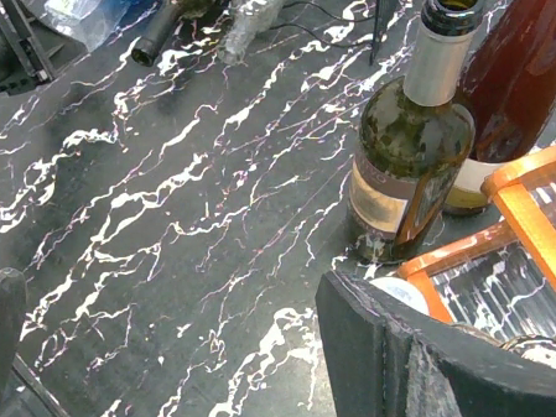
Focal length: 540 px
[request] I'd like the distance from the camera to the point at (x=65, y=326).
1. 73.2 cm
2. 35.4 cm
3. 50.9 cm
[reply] 3. 50.9 cm
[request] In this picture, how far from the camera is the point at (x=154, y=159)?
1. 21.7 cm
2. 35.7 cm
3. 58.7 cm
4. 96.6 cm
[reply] 3. 58.7 cm
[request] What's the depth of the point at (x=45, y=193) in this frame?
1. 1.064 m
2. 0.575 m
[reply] 2. 0.575 m
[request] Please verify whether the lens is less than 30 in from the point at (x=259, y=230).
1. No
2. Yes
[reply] 2. Yes
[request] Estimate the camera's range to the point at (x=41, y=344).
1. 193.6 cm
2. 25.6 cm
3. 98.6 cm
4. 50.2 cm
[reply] 4. 50.2 cm
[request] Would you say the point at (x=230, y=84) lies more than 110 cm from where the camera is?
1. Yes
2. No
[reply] 2. No
